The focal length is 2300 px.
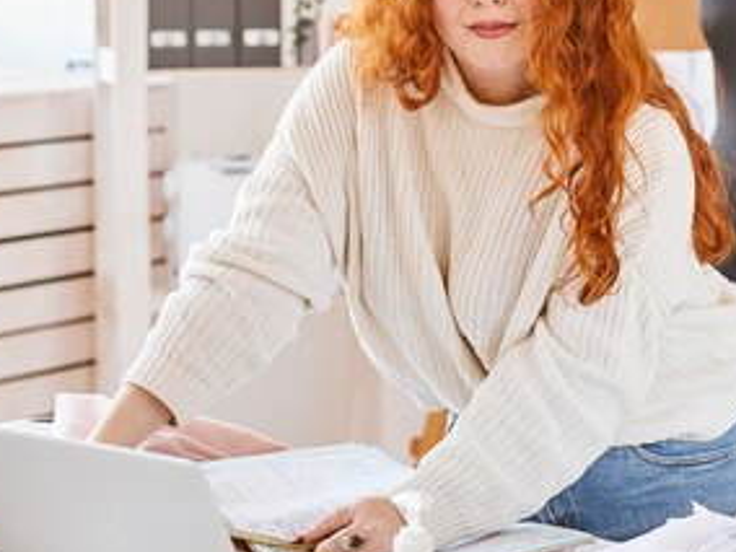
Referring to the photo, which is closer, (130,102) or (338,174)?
(338,174)

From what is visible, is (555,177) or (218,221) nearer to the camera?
(555,177)

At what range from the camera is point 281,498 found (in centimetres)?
236

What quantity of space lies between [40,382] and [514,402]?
2.56m

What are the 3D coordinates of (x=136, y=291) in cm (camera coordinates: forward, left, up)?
(461, 46, -3)

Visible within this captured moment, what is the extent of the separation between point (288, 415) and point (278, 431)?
39 mm

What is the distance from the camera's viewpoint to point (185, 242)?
472 centimetres

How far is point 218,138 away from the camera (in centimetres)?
525

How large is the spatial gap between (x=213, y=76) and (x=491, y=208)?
7.08 ft

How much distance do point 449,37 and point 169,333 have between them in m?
0.44

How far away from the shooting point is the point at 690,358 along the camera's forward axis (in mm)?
2510

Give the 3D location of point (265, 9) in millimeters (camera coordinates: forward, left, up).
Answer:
(4582, 204, 532)

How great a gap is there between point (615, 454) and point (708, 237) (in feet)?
0.90

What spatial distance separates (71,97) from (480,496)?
8.44 ft

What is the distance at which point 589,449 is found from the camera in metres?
2.34

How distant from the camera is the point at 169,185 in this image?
4.78m

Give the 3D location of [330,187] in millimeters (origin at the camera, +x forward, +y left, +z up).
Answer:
(2532, 41, 97)

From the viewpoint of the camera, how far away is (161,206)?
4.80m

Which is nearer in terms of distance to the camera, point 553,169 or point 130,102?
point 553,169

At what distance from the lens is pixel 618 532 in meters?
2.49

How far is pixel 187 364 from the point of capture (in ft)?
8.12
